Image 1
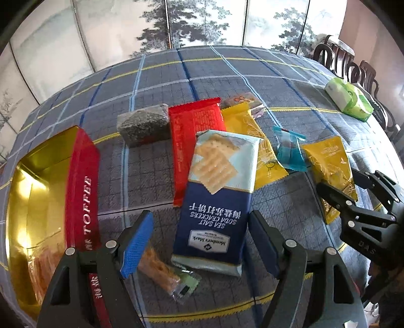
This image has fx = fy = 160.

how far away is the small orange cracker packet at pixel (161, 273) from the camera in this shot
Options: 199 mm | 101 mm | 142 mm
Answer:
101 mm
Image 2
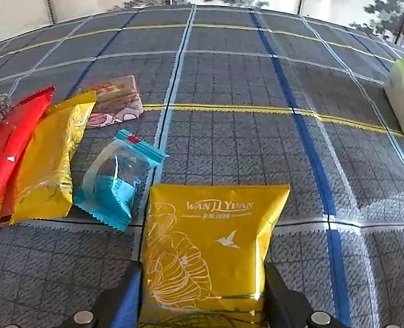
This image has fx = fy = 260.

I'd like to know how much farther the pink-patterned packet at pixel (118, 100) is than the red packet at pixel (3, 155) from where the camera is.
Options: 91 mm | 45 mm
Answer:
45 mm
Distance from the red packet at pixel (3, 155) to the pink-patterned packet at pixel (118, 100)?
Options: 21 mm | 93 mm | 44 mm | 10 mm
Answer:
93 mm
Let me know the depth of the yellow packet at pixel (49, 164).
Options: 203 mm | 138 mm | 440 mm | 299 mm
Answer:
138 mm
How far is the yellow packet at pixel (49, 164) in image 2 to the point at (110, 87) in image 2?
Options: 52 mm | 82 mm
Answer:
82 mm
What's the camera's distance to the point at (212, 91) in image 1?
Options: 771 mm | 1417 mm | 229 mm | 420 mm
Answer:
229 mm
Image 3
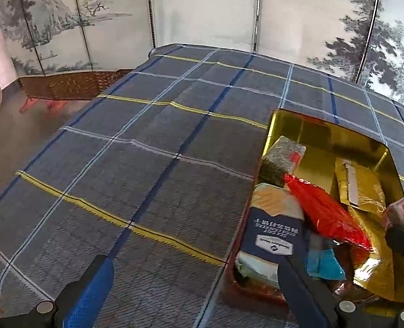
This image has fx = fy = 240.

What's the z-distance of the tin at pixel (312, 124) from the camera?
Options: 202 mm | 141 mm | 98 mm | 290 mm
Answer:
290 mm
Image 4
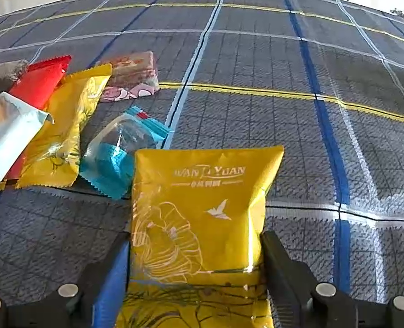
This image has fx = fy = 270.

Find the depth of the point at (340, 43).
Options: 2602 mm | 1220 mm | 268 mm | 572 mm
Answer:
268 mm
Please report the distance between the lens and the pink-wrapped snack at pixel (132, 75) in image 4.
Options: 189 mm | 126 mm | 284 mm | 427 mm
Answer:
189 mm
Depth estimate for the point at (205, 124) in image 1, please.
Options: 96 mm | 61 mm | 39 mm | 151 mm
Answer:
151 mm
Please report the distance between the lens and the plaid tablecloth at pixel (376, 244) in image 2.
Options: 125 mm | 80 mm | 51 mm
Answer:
125 mm
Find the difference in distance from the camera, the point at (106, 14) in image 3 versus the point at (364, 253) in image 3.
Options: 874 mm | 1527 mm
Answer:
874 mm
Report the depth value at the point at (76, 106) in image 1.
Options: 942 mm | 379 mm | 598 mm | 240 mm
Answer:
240 mm
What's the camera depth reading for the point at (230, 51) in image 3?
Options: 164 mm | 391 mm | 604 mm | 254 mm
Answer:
604 mm
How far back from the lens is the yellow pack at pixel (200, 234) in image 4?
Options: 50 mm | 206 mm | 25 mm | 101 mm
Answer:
101 mm
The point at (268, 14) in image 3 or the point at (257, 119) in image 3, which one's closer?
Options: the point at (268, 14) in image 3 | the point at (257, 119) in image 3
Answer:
the point at (257, 119) in image 3
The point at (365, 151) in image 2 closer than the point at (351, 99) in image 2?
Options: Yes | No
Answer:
Yes
